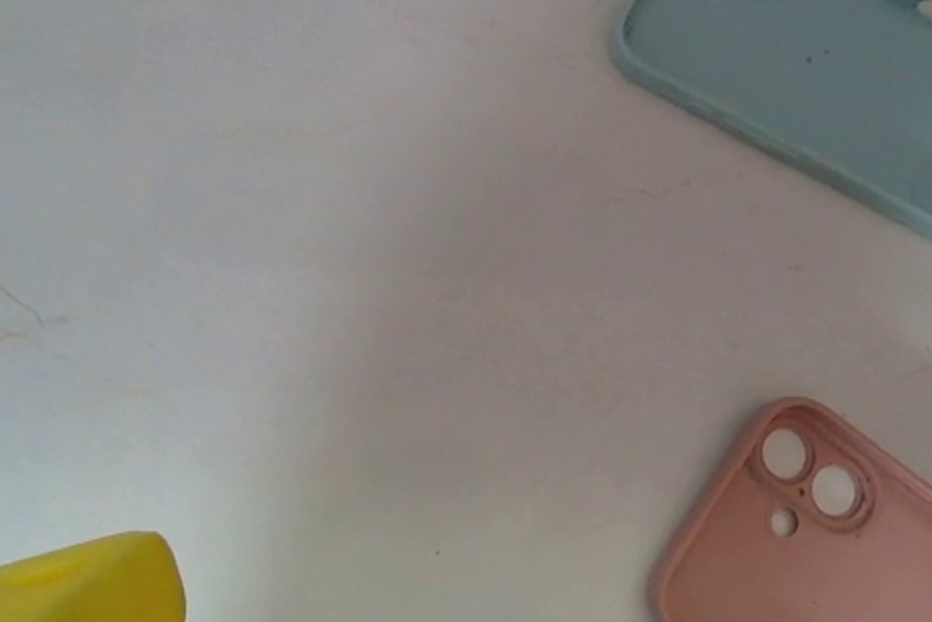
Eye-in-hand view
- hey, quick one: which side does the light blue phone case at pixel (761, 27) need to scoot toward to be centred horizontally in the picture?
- Left.
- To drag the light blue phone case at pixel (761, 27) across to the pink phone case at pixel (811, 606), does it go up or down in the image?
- Down.
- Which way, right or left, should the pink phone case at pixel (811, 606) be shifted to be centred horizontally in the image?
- Left.
